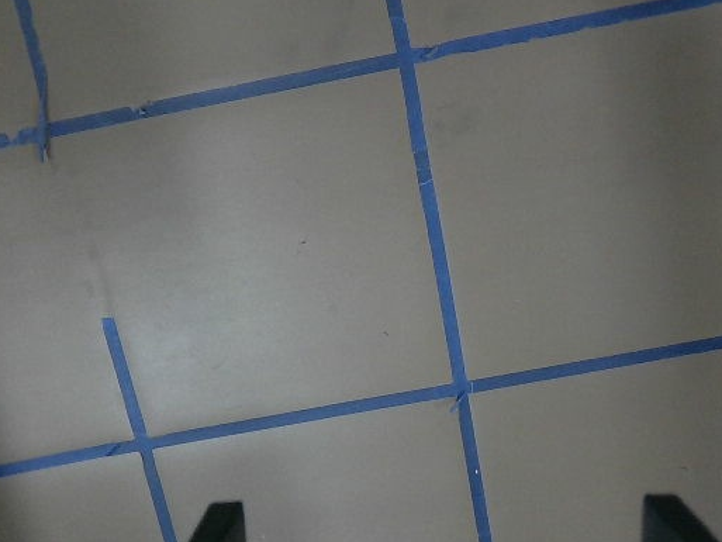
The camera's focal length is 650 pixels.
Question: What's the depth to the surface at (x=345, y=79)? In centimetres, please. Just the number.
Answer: 44.7

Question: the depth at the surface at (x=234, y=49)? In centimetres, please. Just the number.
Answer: 44.6

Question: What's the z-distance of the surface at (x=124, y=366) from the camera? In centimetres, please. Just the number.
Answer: 49.4

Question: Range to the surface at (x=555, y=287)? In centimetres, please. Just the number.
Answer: 46.7

